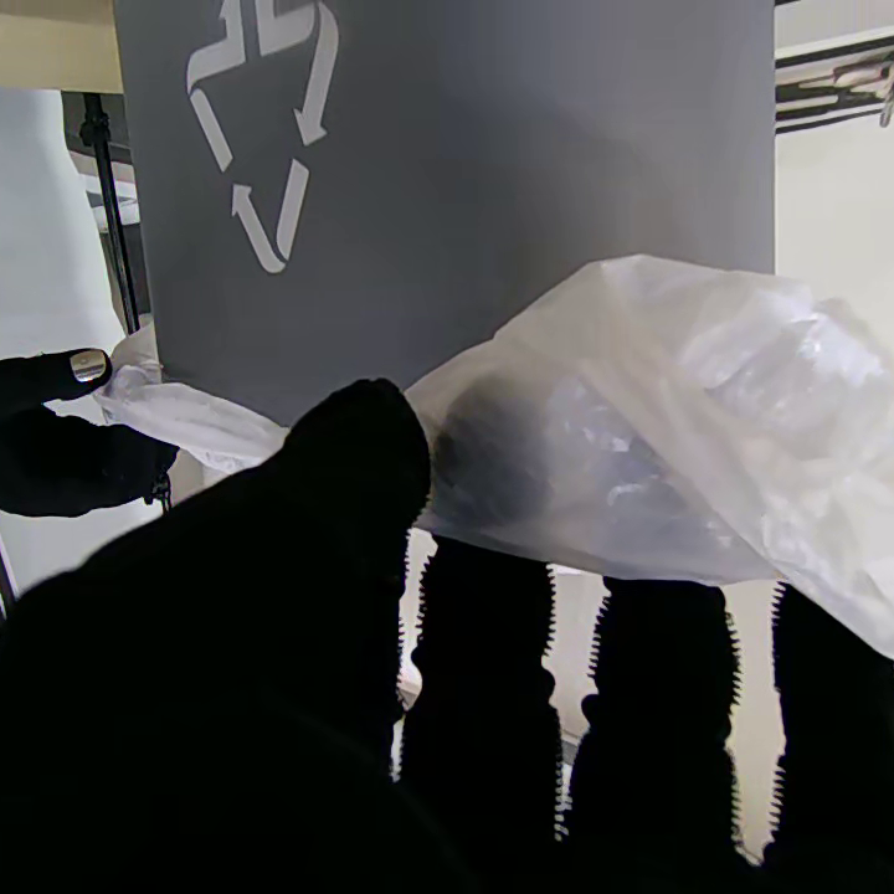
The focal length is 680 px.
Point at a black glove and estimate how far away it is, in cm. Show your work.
Pixel: (47, 463)
Endpoints: (11, 359), (28, 515)
Apparent span = √((28 - 11)² + (515 - 359)²) = 157 px
Real span ≈ 7.5 cm
Distance from the camera = focal length · real span / apparent span = 680 · 7.5 / 157 = 32.5 cm
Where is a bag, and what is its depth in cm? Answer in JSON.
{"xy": [661, 426], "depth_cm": 10.5}
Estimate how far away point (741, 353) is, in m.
0.11
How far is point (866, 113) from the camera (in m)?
0.34
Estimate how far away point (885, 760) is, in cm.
10.1
